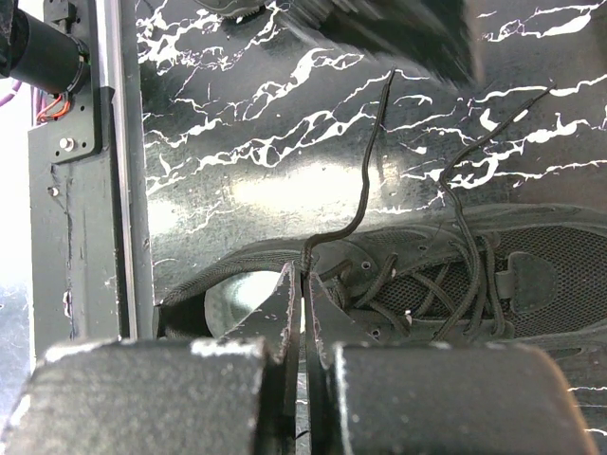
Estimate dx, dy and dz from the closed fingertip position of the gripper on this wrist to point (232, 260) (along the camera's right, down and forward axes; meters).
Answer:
(-0.042, -0.002, 0.071)

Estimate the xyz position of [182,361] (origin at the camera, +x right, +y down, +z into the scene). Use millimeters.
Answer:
(-11, 12, 34)

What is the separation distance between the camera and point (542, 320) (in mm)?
181

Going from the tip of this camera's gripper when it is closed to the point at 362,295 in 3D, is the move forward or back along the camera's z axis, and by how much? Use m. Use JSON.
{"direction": "forward", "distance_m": 0.026}

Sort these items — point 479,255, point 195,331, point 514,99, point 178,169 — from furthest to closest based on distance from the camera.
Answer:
point 178,169 → point 514,99 → point 195,331 → point 479,255

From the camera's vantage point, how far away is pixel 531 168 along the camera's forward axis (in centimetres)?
24.7

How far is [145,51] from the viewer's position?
37.6 centimetres

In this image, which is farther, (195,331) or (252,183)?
(252,183)

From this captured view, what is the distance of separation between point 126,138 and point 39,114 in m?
0.124

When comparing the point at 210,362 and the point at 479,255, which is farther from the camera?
the point at 479,255

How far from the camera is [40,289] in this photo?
0.400 metres

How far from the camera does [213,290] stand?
0.851ft

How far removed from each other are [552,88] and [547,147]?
40mm

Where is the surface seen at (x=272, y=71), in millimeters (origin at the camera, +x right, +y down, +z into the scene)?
(-30, -139, 322)

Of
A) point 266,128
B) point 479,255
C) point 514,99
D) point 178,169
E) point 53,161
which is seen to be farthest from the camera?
point 53,161

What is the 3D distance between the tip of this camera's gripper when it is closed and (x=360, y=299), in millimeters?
40

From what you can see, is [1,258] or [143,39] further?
[1,258]

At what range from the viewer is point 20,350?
1.337 ft

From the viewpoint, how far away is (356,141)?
0.291 meters

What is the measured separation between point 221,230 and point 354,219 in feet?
0.394

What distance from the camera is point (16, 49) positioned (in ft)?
1.092

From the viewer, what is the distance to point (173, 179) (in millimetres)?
352

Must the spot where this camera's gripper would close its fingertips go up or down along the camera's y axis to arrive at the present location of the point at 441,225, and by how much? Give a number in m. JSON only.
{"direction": "up", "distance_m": 0.023}

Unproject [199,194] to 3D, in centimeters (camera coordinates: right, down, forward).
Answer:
(-9.9, -3.4, 34.0)

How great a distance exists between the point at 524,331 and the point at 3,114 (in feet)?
1.909

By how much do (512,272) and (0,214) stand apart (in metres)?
0.532

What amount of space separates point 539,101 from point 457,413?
0.280 m
